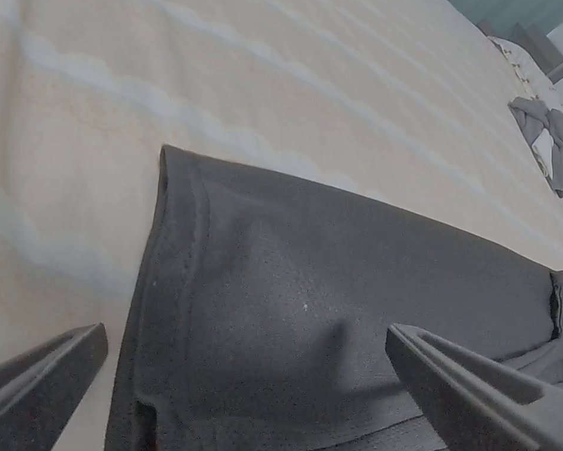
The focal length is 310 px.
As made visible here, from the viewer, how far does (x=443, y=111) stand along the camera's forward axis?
11.99 inches

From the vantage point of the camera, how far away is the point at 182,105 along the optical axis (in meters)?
0.130

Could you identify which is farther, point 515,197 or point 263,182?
point 515,197

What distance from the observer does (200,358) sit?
0.308 ft

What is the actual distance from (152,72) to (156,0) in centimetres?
6.5

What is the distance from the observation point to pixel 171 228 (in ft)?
0.341

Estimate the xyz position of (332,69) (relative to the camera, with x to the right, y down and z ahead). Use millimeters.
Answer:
(41, -116, 214)

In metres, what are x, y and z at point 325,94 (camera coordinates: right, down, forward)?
(0.031, -0.086, 0.194)

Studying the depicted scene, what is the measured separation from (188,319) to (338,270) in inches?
2.47

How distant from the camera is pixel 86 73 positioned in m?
0.108

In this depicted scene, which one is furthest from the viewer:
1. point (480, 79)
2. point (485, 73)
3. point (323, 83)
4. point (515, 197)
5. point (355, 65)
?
point (485, 73)

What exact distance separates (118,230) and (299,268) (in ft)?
0.220

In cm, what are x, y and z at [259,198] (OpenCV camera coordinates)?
(-0.9, -1.1, 12.3)

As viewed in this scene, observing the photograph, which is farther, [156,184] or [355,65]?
[355,65]

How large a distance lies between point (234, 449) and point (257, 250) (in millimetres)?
67

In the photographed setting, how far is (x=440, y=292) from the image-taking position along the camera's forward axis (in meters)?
0.168

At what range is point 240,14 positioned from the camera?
0.181 meters

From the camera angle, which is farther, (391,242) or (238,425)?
(391,242)

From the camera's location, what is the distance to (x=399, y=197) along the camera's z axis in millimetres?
193

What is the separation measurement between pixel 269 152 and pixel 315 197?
0.034m

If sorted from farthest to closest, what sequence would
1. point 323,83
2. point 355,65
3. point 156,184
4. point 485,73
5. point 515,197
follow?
point 485,73, point 515,197, point 355,65, point 323,83, point 156,184

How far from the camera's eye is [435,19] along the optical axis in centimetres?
56.4

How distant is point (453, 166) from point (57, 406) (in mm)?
310
